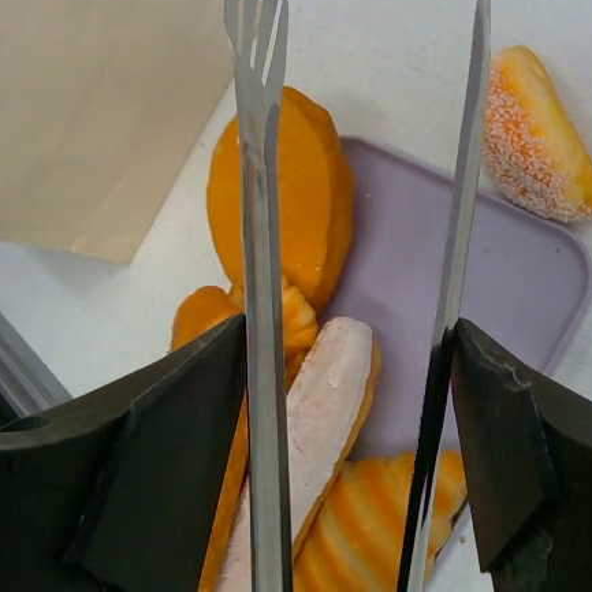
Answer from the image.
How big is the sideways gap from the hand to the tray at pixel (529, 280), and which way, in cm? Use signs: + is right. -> 10.2
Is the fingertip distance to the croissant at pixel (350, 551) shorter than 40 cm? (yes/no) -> Yes
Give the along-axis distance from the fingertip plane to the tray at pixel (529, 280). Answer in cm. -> 12.1
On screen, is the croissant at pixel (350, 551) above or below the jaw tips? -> Below
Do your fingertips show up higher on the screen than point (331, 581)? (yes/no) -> Yes
